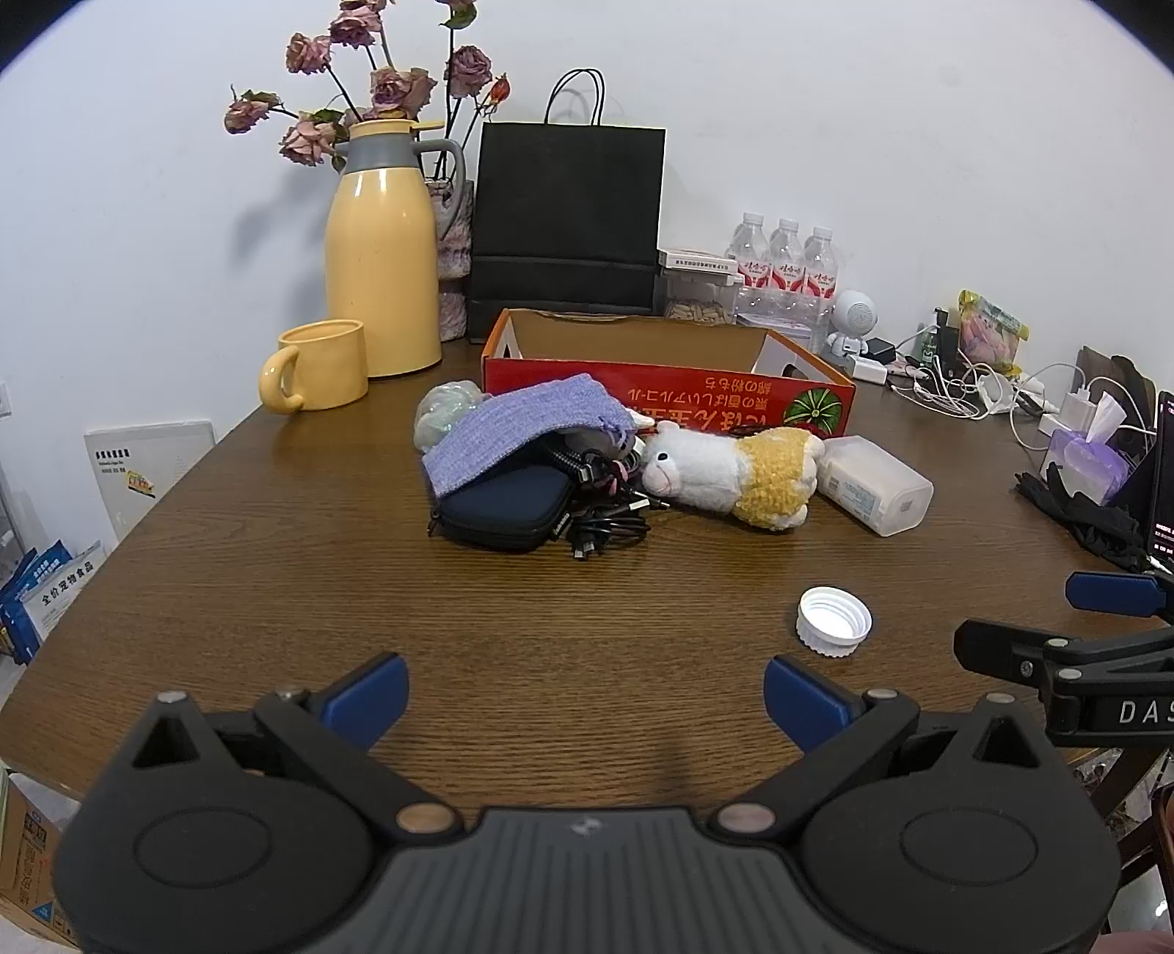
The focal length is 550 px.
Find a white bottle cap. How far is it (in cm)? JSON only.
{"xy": [833, 624], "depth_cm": 25.6}
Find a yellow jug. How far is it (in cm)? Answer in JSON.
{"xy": [381, 227], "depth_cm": 49.8}
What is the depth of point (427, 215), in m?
0.53
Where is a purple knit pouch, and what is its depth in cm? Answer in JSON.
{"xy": [507, 422], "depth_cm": 34.6}
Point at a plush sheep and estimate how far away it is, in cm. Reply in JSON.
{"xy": [760, 478], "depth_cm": 32.8}
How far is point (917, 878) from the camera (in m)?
0.04
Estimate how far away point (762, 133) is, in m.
0.67
